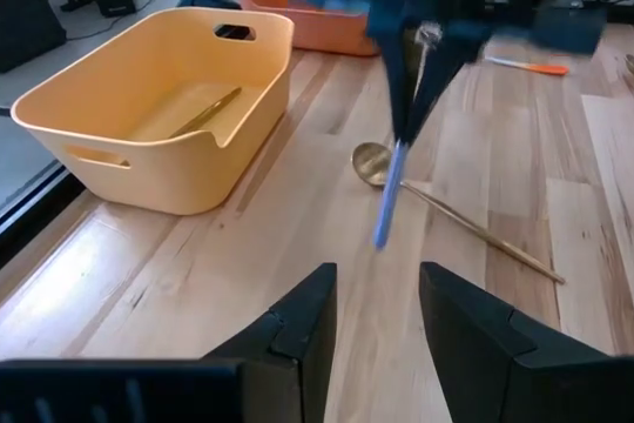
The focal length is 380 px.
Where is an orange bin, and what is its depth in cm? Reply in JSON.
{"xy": [155, 106], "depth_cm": 37.3}
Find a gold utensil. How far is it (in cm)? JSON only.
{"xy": [210, 111], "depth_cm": 37.2}
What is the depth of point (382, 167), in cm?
30.8
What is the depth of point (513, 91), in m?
0.402
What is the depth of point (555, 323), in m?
0.225
